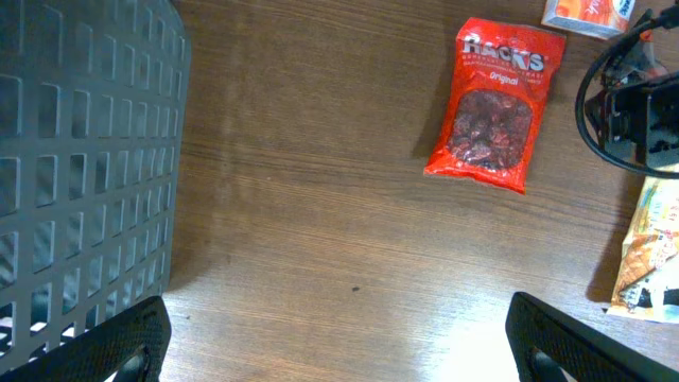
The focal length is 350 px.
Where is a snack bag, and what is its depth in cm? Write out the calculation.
Pixel: (507, 62)
Edge pixels: (477, 179), (514, 26)
Span in pixels = sqrt((514 - 477)^2 + (179 - 26)^2) = 157 px
True span: about 15.9 cm
Distance = focal length * true span / span in pixels = 350 * 15.9 / 157 = 35.4 cm
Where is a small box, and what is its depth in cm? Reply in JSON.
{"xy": [595, 17], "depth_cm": 33.5}
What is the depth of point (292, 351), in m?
0.42
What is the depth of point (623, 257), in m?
0.40
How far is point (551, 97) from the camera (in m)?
0.38
